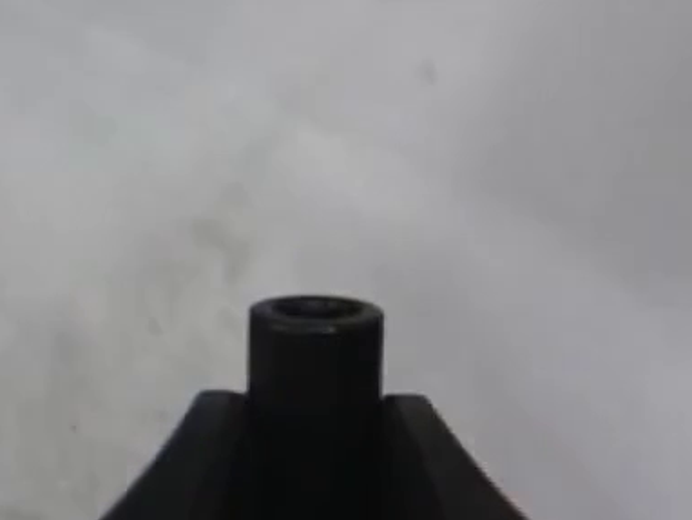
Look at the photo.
Estimate how far from the lens the white cloth at (537, 96) is. Answer in centimeters. -> About 42.2 cm.
Calculate the distance from point (350, 176) to the white cloth at (537, 96). Answer in centimeters. -> Looks like 10.2 cm.
What's the extra depth of point (69, 8) beyond the black sleeve at (314, 357) in centimeters? -> It's 33.0 cm farther away.
is point (303, 325) further away than 17 cm from cam
Answer yes or no. -> no
Between point (350, 176) and point (471, 412), which is nearer the lens? -> It's point (471, 412).
